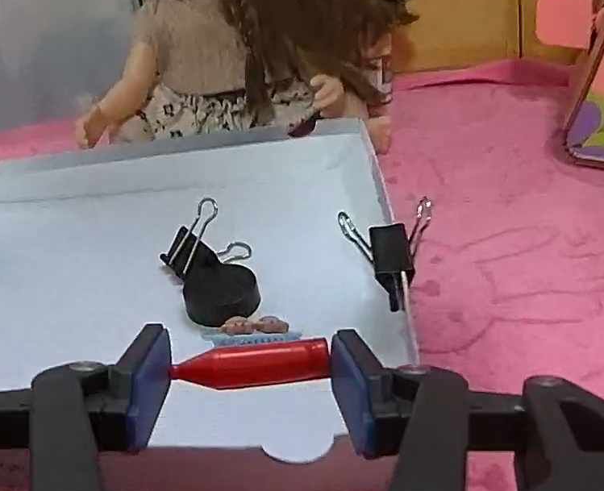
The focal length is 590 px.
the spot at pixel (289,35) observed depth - 367 millimetres.
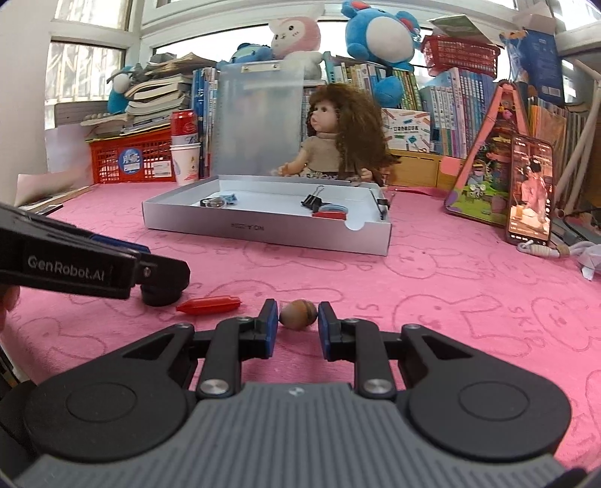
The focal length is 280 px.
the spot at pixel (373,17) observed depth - 518 millimetres.
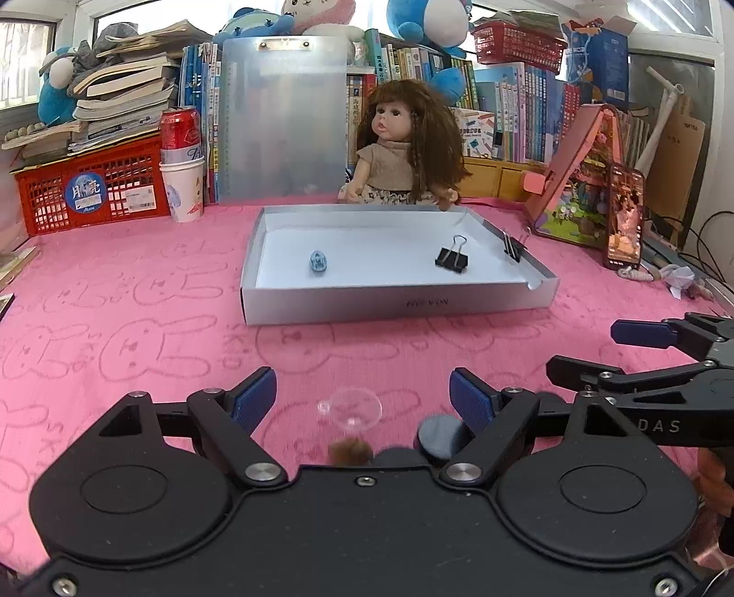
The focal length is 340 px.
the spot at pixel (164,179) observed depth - 449 millimetres.
